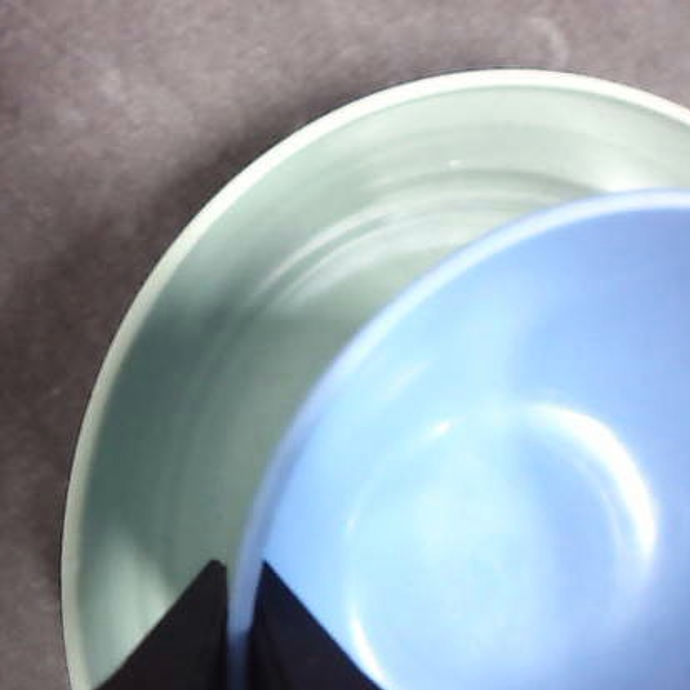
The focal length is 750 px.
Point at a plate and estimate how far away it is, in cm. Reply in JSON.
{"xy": [227, 350], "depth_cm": 15.9}
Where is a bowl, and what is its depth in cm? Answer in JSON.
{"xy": [527, 534], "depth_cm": 16.1}
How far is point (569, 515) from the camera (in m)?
0.161
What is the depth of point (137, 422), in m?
0.146
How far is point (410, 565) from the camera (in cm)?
15.7
